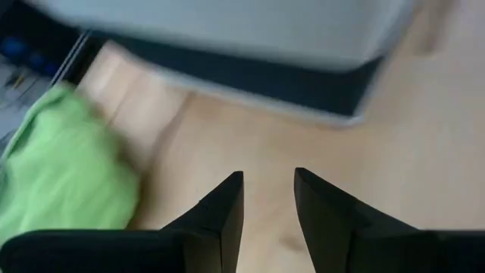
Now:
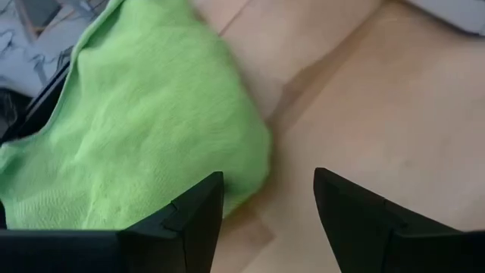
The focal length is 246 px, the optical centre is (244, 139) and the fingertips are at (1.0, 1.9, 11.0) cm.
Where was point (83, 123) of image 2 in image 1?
[21, 207]
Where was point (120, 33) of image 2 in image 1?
[35, 138]
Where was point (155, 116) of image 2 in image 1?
[64, 193]
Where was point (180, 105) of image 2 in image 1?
[77, 183]
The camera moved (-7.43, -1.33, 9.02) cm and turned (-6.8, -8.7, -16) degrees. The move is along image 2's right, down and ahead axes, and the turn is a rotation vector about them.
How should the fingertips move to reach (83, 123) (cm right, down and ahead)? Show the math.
Match in image 1: (21, 207)
Lens distortion: too large to triangulate
Depth by eye ≈ 17.0 cm
Right of the camera = (x - centre x) · depth / focal length = (83 - 244) · 17.0 / 246 = -11.1 cm
Down from the camera = (y - centre y) · depth / focal length = (123 - 139) · 17.0 / 246 = -1.1 cm
From the fingertips = (right, down, depth) - fingertips = (-11.1, -1.1, 17.0) - (1.0, 1.9, 11.0) = (-12.1, -3.0, 6.0) cm
Would the fingertips close on that exact spot? no
